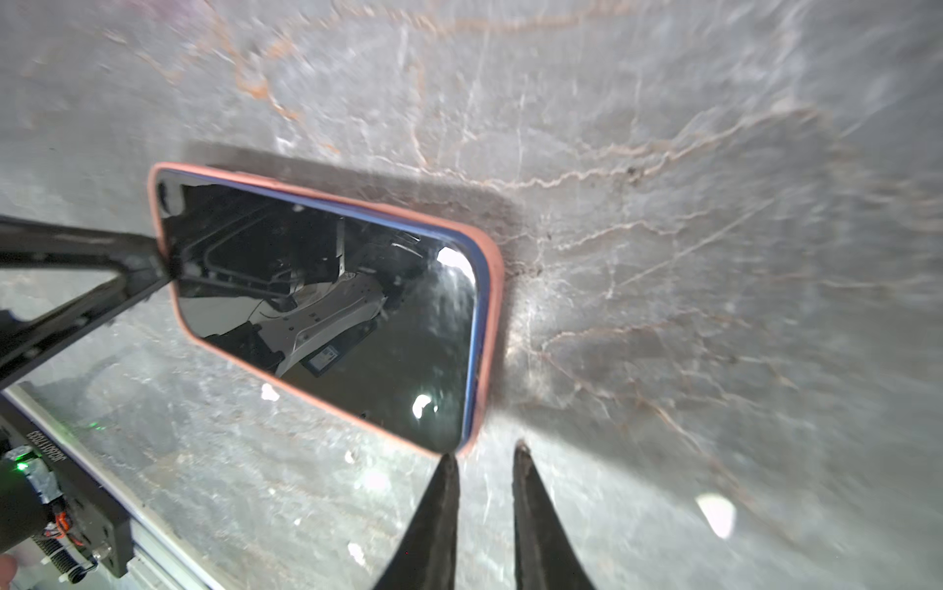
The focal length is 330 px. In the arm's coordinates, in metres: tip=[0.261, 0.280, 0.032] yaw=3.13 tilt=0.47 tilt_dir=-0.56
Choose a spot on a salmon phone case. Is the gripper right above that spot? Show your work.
Salmon phone case: pixel (391, 216)
Where the gripper would land: (504, 428)
Gap right in the image ≈ -0.033 m
Gap up in the image ≈ 0.067 m
Image right, in the arm's axes = (cos(yaw), sin(yaw)) = (cos(3.13), sin(3.13)) = (-1.000, 0.012)
Image up, in the arm's axes = (-sin(yaw), cos(yaw)) = (-0.012, -1.000)
Move = gap right × image right + gap up × image up = -0.033 × (-1.000, 0.012) + 0.067 × (-0.012, -1.000) = (0.032, -0.067) m
Target = tip + move = (0.261, 0.280) + (0.032, -0.067) = (0.293, 0.213) m
Distance to move = √(0.032² + (-0.067)²) = 0.074 m
Lined up (within 0.02 m)? 0.074 ≥ 0.02, so no
